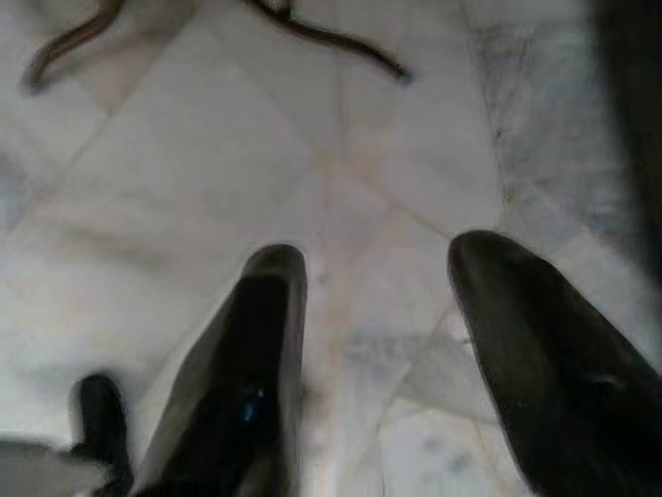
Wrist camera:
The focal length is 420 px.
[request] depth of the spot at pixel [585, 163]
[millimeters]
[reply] 770 millimeters.
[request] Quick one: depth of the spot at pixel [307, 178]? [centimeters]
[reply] About 70.5 centimeters.
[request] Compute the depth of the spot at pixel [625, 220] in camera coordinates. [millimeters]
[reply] I'd estimate 759 millimeters.
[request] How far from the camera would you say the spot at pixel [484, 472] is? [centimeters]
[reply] Its depth is about 64.4 centimeters.
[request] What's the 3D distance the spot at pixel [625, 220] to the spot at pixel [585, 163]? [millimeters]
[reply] 122 millimeters
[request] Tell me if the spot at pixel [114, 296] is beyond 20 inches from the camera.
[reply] Yes
